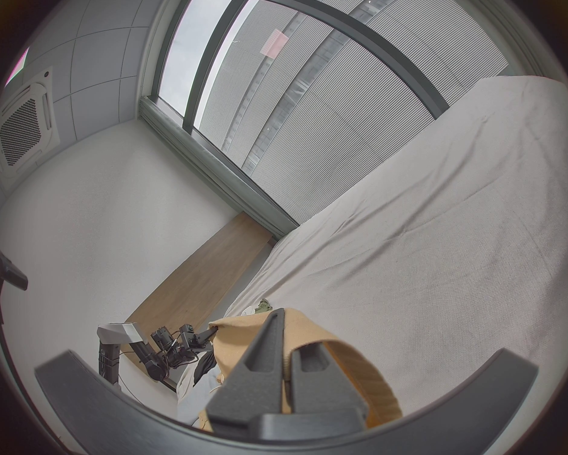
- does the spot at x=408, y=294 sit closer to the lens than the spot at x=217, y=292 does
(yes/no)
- Yes
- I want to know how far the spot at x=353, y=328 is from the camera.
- The distance from the camera to the spot at x=353, y=328 is 23.2 cm.
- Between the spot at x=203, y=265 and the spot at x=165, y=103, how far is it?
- A straight line from the spot at x=165, y=103 to the spot at x=203, y=265 would be 207.1 cm long.
